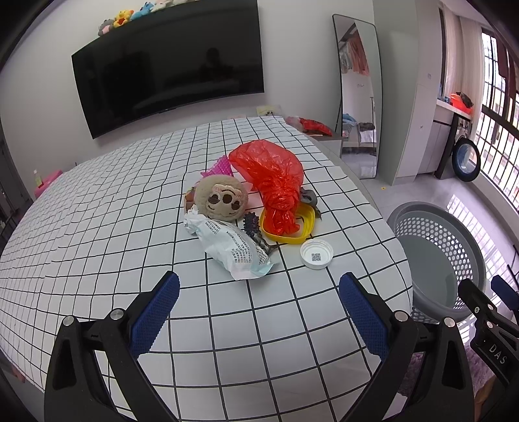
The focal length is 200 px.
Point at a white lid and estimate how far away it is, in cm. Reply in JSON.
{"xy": [316, 251], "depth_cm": 23.8}
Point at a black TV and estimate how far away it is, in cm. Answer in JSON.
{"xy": [193, 52], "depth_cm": 92.3}
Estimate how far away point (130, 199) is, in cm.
35.7
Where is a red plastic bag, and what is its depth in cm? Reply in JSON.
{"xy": [263, 163], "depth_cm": 26.4}
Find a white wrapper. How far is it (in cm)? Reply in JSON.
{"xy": [224, 242], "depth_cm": 21.2}
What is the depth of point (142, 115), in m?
1.133
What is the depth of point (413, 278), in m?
0.413
